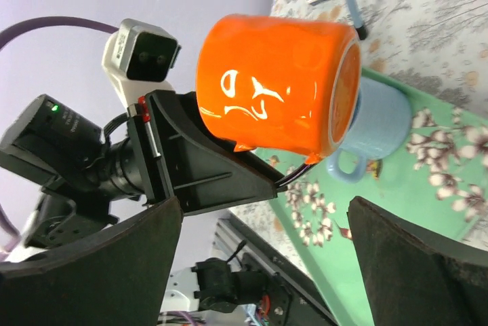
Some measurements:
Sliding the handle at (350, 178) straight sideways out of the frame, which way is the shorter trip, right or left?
Right.

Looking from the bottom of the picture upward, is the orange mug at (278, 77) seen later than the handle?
Yes.

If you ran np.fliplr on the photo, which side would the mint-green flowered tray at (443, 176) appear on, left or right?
Left.

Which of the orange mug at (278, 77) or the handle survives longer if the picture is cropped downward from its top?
The handle.

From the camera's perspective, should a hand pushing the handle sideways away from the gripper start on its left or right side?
Left.

